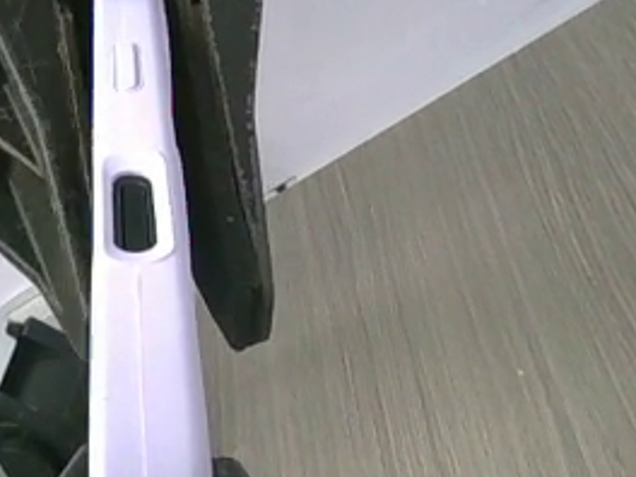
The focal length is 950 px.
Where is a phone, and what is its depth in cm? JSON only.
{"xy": [152, 461], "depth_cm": 9.1}
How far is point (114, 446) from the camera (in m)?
0.092
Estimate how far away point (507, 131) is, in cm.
61.8
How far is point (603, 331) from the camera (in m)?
0.481
